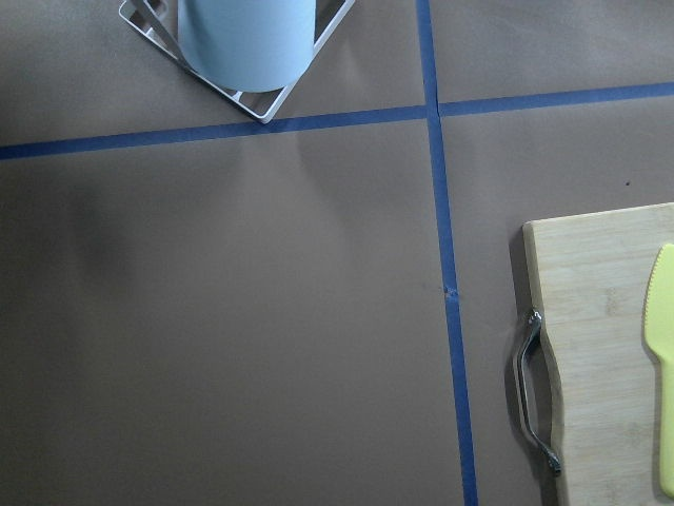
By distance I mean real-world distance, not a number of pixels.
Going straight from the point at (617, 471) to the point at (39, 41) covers 52 cm.
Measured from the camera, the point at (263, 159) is 36 cm away.
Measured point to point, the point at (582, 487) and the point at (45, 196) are 44 cm apart.
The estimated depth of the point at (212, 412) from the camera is 35 cm.
